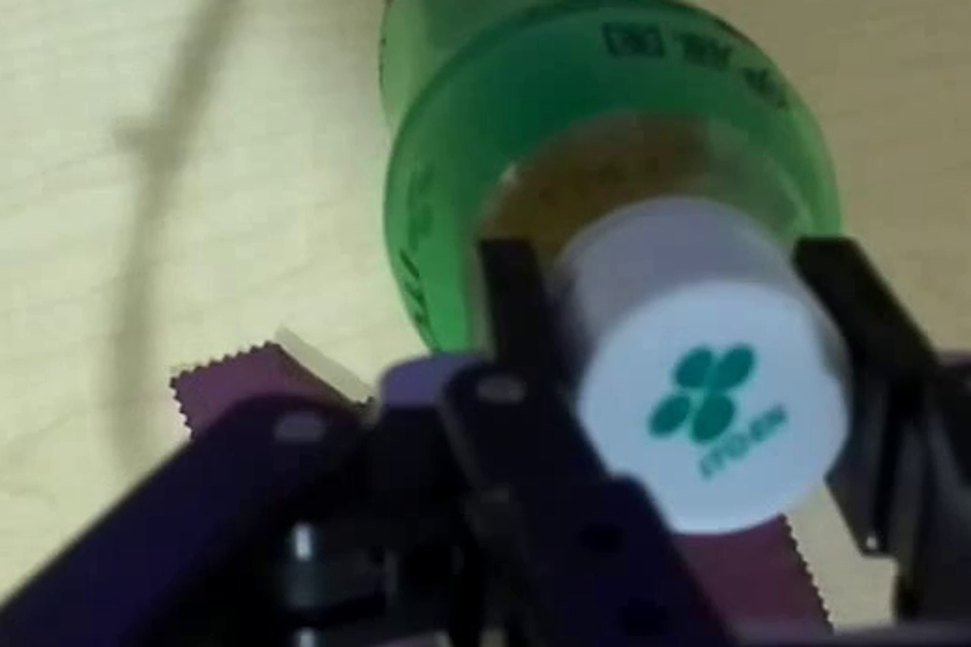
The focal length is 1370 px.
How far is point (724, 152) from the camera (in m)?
0.18
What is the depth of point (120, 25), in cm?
36.3
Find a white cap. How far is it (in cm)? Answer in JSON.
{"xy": [696, 330], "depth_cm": 14.2}
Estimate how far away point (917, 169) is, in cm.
35.9
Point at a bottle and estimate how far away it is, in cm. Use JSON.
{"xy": [607, 133], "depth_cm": 17.7}
